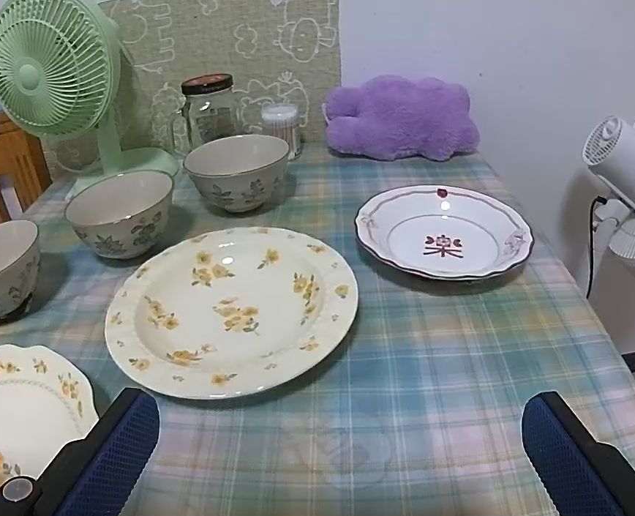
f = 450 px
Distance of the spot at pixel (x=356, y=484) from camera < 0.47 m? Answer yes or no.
Yes
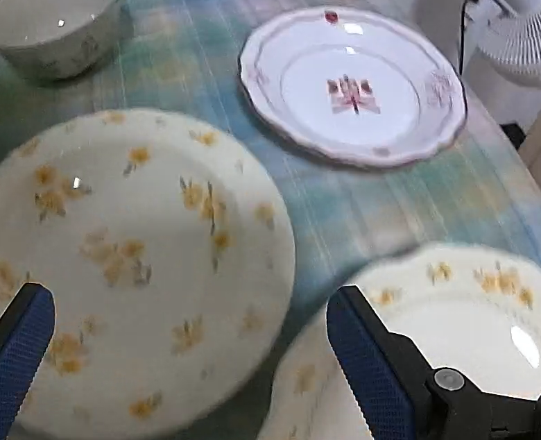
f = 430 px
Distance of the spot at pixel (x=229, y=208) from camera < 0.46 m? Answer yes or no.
Yes
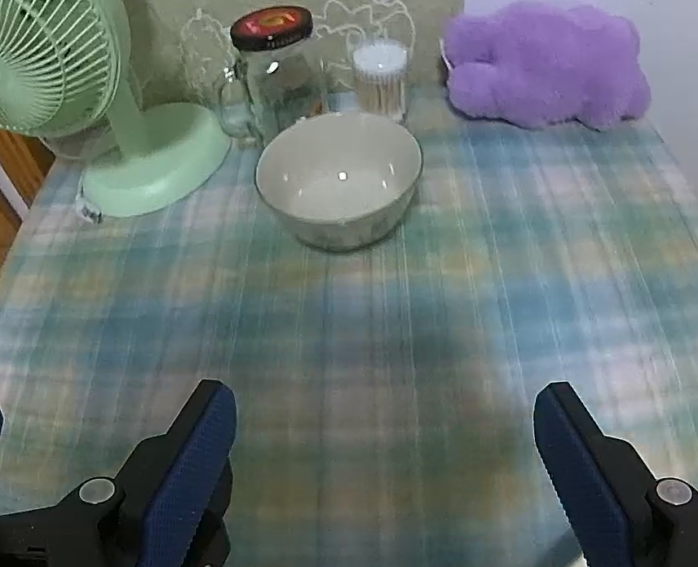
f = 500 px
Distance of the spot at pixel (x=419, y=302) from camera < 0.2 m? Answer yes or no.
No
